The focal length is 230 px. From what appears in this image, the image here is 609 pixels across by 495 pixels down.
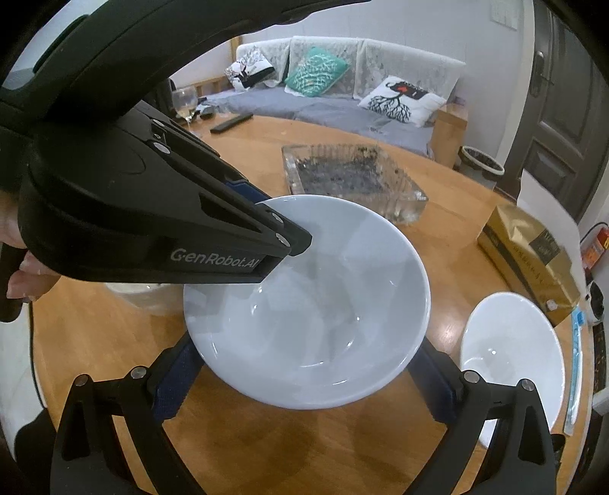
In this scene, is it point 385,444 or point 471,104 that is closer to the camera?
point 385,444

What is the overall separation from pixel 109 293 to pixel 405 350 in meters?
0.288

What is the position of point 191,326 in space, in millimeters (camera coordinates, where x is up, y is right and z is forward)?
(-30, -51, 94)

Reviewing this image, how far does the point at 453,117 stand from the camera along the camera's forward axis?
0.608m

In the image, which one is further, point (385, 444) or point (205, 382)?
point (205, 382)

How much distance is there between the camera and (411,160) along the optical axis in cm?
40.4

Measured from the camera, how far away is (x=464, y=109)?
890mm

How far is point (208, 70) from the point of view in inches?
59.31

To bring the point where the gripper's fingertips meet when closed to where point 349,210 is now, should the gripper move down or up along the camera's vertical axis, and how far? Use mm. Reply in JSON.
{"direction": "up", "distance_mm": 68}

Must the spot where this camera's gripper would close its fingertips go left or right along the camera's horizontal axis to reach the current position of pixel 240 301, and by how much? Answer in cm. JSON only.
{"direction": "left", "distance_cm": 3.8}

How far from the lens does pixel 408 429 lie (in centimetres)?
12.7

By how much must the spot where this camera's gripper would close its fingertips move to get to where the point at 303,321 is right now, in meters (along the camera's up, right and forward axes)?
(-0.002, -0.001, 0.011)

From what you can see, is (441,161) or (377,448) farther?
(441,161)

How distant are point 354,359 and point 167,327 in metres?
0.163

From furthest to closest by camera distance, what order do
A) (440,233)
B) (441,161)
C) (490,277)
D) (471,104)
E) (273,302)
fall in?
(471,104) > (441,161) > (440,233) > (490,277) > (273,302)

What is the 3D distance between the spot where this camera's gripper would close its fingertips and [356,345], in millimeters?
32

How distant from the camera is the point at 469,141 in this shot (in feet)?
3.682

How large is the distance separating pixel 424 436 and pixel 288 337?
0.134 metres

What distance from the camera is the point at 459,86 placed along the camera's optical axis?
2.974 feet

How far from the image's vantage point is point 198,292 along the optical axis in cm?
10.8

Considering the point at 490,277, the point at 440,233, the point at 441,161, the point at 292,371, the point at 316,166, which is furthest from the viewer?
the point at 441,161

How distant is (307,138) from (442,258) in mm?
370

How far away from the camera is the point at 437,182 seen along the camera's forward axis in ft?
1.151

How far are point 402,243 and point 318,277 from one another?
6.1 cm

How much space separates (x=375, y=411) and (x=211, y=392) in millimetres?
123

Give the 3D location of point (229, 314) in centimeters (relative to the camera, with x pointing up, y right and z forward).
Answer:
(-3.0, -4.0, 11.9)

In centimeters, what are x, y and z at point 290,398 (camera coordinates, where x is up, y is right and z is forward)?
(-5.5, -0.5, 8.1)
